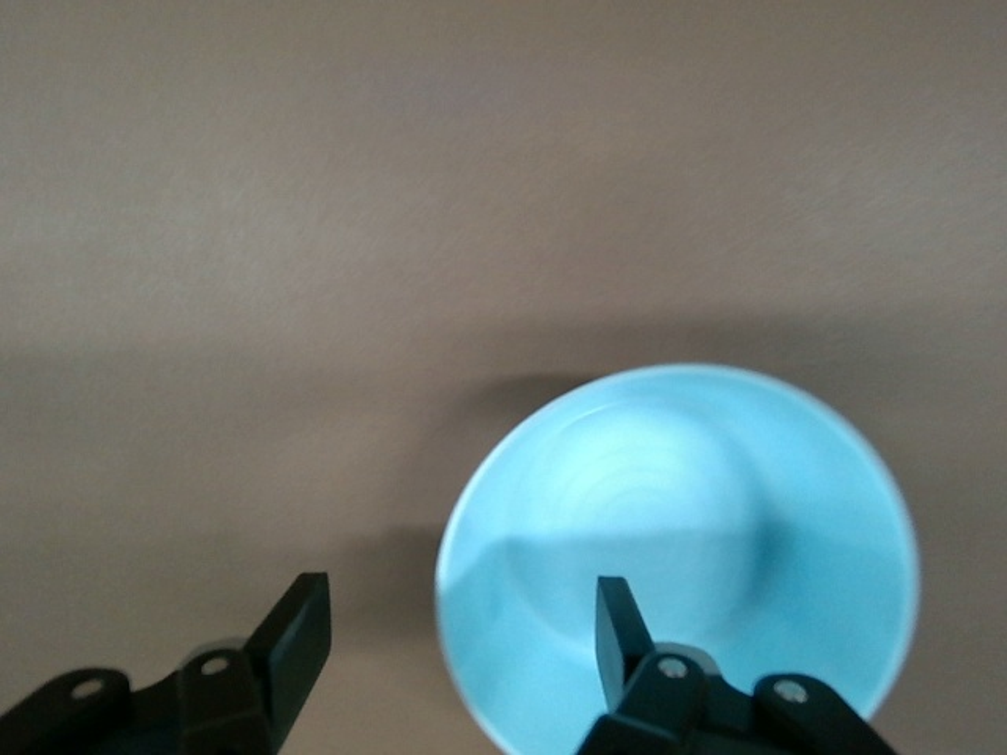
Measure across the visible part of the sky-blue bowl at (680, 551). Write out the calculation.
Actual span ≈ 12.2 cm
Edges: (434, 580), (911, 525)
Apparent span = √((911 − 434)² + (580 − 525)²) = 480 px
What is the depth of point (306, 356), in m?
0.190
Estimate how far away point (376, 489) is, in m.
0.196
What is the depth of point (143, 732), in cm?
10.1
